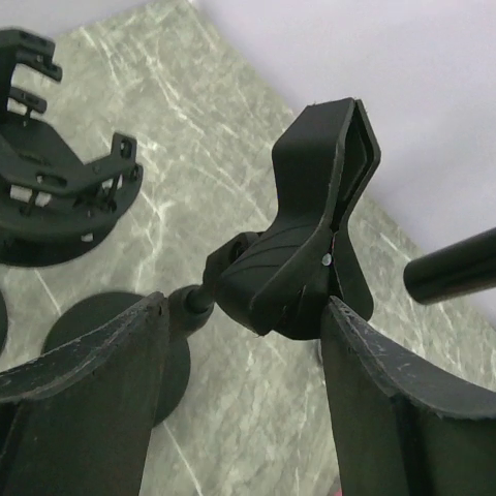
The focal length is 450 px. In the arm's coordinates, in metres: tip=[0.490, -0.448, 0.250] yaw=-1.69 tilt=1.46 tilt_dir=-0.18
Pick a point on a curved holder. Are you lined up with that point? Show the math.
Curved holder: pixel (27, 206)
Where the gripper would land if it went straight down: (244, 303)
Offset right in the picture ≈ -0.074 m
Offset up in the picture ≈ 0.035 m
Picture right, in the arm's axes = (cos(yaw), sin(yaw)) = (cos(-1.69), sin(-1.69)) = (-0.119, -0.993)
Picture up, in the arm's axes = (-sin(yaw), cos(yaw)) = (0.993, -0.119)
Move = offset right * picture right + offset up * picture up = -0.074 * (-0.119, -0.993) + 0.035 * (0.993, -0.119) = (0.044, 0.069) m
New position = tip + move = (0.490, -0.448) + (0.044, 0.069) = (0.534, -0.379) m
Length of the move = sqrt(0.044^2 + 0.069^2) = 0.082 m
Lined up (within 0.02 m)? 0.082 >= 0.02, so no
